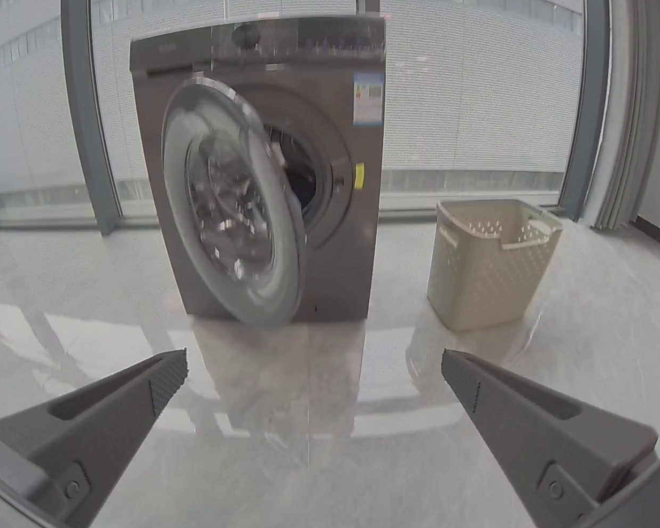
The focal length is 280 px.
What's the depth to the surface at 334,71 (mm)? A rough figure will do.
It's roughly 483 mm from the lens.
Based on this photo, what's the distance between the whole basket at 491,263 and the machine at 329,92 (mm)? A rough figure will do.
I'd say 602 mm.
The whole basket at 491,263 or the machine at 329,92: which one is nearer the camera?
It's the machine.
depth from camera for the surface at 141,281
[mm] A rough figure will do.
Approximately 1013 mm.
